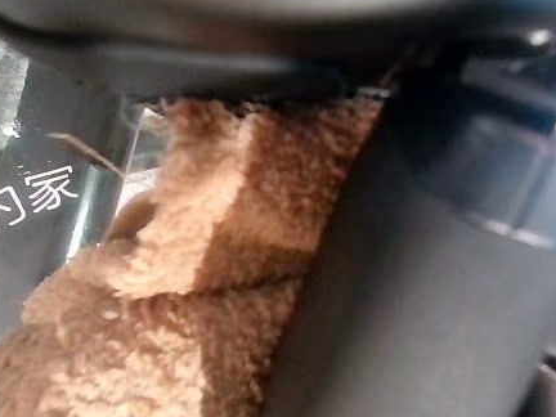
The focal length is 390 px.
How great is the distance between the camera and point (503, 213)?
0.180ft

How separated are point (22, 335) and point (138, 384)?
3.1 cm

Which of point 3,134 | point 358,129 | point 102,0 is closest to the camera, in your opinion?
point 102,0

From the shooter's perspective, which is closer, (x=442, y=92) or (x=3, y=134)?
(x=442, y=92)

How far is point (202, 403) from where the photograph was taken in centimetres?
7.0

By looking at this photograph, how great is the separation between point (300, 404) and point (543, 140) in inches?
2.28

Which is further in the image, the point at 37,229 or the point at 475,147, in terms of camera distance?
the point at 37,229

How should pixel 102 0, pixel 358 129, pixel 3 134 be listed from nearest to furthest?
pixel 102 0 → pixel 358 129 → pixel 3 134

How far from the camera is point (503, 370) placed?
58mm

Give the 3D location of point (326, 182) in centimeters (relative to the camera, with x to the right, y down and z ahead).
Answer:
(0.9, -0.5, 7.2)

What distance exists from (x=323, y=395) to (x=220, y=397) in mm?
19

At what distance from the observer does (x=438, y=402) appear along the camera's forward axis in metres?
0.059

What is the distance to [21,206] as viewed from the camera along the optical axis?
0.228m

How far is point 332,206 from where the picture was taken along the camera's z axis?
7.2 cm

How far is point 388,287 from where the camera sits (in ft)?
0.198

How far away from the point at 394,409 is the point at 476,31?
5.8cm

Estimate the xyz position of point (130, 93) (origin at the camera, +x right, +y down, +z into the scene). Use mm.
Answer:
(-25, -20, 68)

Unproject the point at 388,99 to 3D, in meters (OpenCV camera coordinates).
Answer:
(0.019, -0.019, 0.067)

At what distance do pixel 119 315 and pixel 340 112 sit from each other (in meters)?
0.054

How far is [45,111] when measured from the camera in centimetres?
22.2

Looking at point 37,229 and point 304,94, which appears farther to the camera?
point 37,229

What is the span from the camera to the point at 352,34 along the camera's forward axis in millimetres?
54
